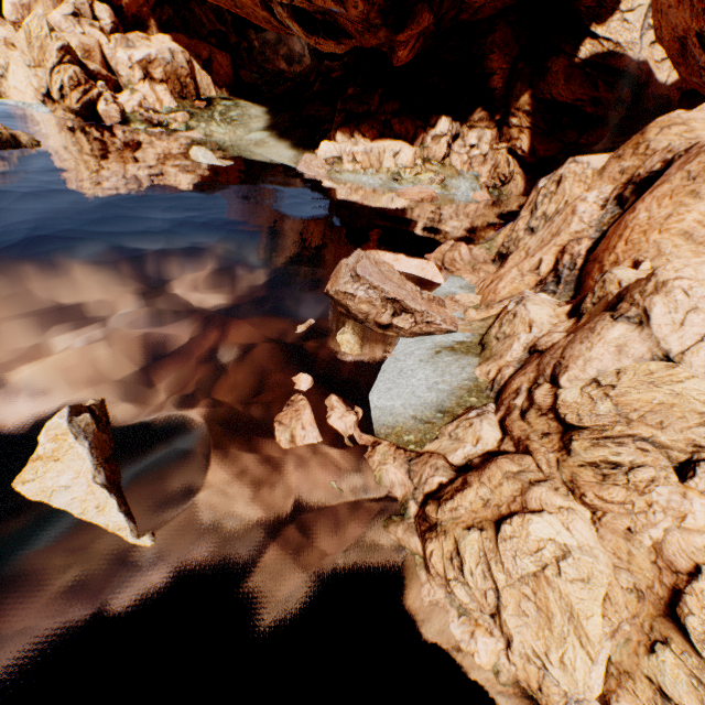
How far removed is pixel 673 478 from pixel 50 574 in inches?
426

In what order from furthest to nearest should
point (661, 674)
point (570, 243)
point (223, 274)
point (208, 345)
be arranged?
point (223, 274) > point (570, 243) > point (208, 345) > point (661, 674)

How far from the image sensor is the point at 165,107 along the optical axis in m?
44.4

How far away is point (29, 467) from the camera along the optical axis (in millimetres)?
7215

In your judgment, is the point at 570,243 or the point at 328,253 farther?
the point at 328,253

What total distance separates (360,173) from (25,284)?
32.0m

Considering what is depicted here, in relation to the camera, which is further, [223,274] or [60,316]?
[223,274]

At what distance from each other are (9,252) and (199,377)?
37.0 ft

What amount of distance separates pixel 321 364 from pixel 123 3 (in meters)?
62.2

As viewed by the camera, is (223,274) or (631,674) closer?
(631,674)

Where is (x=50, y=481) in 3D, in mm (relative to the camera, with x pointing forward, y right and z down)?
(7109, -6099, 2610)

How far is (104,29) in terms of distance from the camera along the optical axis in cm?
4253

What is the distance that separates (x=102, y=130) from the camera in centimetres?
3662

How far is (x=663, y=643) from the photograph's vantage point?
4922 millimetres

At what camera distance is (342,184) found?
112 ft

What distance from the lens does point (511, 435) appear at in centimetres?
809

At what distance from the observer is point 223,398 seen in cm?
990

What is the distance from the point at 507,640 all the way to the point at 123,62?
2413 inches

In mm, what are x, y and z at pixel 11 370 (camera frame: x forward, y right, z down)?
(9484, -9173, 489)

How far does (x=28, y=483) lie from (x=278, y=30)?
171 feet

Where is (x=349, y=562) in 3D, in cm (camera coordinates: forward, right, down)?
(699, -5, 416)

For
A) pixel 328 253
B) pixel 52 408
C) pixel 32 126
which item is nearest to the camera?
pixel 52 408

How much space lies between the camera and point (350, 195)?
30.9 m
